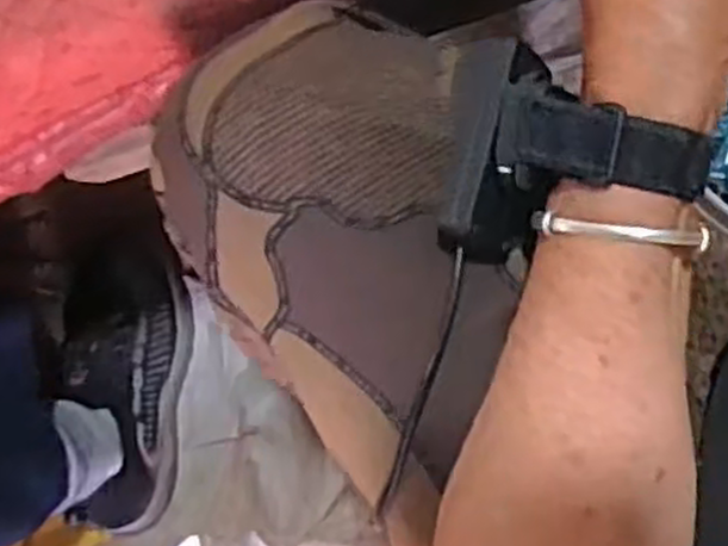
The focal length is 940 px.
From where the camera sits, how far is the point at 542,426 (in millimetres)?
296

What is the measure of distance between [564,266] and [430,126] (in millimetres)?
78

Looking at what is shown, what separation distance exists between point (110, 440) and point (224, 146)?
554 mm

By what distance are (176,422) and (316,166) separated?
0.61 m

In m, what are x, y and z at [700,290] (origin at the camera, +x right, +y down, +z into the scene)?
(0.151, 0.008, 0.405)

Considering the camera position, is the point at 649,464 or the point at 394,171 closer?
the point at 649,464

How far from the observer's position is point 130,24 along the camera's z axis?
1.339 feet

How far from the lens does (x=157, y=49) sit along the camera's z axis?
42.0 centimetres

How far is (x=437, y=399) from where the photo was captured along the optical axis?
1.134ft

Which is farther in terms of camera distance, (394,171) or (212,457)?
(212,457)

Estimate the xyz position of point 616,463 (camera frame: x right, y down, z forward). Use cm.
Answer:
(8.1, 6.1, 29.4)

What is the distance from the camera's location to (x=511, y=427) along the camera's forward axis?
0.31 metres

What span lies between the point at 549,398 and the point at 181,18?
0.23 meters

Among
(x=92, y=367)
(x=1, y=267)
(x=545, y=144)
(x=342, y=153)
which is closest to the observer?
(x=545, y=144)

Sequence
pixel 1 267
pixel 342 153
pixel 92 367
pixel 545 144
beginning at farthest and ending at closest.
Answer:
pixel 1 267 > pixel 92 367 > pixel 342 153 > pixel 545 144

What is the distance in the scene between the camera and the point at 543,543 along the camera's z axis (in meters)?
0.30

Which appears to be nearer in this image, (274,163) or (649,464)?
(649,464)

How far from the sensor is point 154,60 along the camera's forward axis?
0.42 m

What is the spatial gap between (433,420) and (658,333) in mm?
93

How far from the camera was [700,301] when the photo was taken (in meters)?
0.41

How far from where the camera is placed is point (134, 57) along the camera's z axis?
16.55 inches

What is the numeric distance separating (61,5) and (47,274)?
61.4cm

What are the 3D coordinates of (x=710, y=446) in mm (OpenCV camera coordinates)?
(137, 69, 358)
